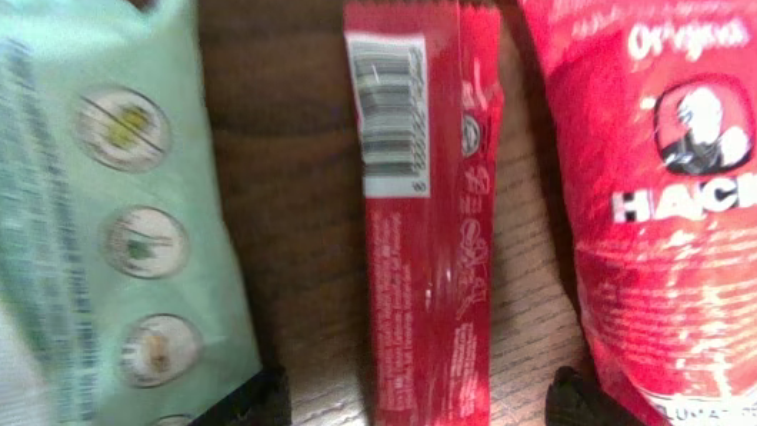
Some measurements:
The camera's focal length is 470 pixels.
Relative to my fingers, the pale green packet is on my left.
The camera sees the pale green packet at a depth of 2.9 in.
